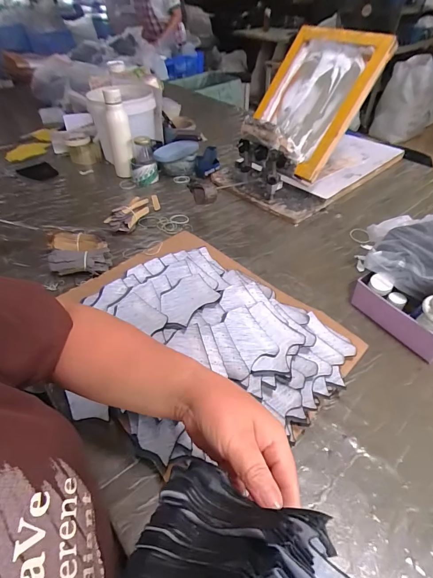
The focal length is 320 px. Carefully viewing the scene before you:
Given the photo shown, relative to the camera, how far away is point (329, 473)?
403 millimetres

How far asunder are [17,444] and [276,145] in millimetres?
766

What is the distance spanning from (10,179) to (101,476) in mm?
955

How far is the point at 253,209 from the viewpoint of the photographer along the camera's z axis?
882 mm

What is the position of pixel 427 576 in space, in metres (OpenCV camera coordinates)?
(0.212, 0.290, 0.325)

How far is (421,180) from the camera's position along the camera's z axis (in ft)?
3.11

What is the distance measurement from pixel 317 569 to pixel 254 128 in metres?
0.82

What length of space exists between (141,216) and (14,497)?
0.67m

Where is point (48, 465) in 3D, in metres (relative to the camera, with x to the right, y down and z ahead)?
(-0.139, 0.147, 0.268)

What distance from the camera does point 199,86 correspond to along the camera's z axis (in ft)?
6.83

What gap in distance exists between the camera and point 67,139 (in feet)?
3.46

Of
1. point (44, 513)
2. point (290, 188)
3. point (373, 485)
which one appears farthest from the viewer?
point (290, 188)

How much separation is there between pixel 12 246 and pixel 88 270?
23.7cm

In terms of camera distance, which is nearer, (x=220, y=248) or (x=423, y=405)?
(x=423, y=405)

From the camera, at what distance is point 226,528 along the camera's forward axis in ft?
0.72

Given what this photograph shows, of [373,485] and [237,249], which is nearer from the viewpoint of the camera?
[373,485]

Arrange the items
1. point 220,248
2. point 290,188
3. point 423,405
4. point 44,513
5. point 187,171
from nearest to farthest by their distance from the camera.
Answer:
point 44,513
point 423,405
point 220,248
point 290,188
point 187,171

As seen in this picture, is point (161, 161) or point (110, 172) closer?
point (161, 161)

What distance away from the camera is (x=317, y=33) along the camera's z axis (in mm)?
829

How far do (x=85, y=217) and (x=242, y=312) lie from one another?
1.809ft

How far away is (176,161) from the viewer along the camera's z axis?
3.200ft

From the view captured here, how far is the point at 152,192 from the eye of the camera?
95.8 centimetres

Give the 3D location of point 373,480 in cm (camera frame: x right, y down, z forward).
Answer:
(19.2, 23.4, 39.5)
